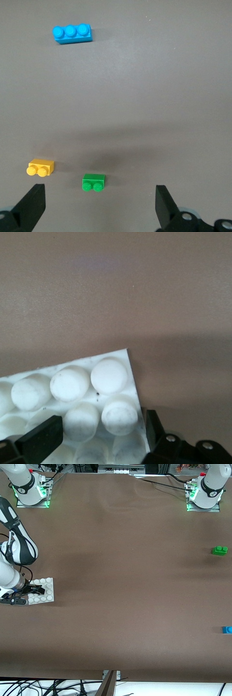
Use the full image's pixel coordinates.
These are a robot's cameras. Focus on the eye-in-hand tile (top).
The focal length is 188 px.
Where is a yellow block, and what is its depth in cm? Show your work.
Position in the image: (41, 167)
Opposite edges: (28, 166), (54, 169)
Size in the image = √((54 - 28)² + (169 - 166)²) = 26 px
True size ≈ 7.2 cm
Depth = focal length · true size / size in the image = 188 · 7.2 / 26 = 52.1 cm
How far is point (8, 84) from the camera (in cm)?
53.9
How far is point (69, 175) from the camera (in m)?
0.58
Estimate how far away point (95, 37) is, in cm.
51.4
